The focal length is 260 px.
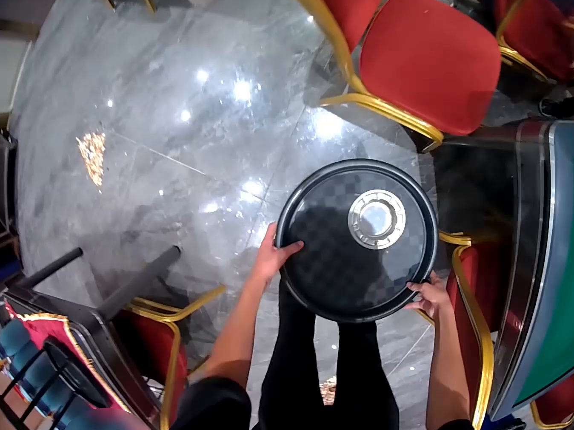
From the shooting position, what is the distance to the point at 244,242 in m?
1.19

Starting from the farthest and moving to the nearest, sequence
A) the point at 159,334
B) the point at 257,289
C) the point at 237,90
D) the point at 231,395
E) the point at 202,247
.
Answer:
the point at 202,247 > the point at 237,90 > the point at 159,334 > the point at 257,289 > the point at 231,395

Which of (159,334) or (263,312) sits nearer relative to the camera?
(159,334)

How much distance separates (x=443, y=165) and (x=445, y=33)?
608mm

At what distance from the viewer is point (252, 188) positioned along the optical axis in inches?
44.62

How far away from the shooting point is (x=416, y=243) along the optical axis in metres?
0.55

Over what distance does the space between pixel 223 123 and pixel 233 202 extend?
0.35m

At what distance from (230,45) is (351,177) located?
0.86 metres

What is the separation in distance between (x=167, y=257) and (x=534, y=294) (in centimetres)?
136.0

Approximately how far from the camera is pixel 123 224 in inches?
48.00

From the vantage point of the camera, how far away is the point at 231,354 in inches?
14.17

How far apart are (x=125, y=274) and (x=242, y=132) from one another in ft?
3.34

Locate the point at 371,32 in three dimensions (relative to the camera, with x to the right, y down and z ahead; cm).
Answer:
(22.0, -53.0, 59.1)

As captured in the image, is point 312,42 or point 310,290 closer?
point 310,290

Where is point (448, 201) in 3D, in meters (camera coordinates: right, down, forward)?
(0.685, -0.062, 0.970)

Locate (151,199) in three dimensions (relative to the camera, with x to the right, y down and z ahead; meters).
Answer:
(-0.683, -0.081, 1.186)

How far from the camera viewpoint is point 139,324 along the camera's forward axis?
878 millimetres

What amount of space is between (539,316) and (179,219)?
1391 mm

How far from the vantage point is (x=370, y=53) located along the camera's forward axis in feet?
2.02

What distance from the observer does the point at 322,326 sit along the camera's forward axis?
1253 millimetres

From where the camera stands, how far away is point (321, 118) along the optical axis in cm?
99.6

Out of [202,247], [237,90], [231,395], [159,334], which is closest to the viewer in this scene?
[231,395]
